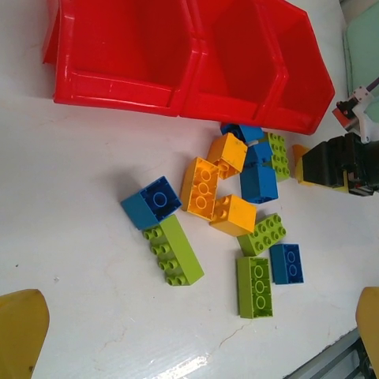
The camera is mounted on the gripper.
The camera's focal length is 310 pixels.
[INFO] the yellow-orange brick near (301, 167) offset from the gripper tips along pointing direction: 33.4 centimeters
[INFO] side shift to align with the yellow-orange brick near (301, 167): right 14.2 centimeters
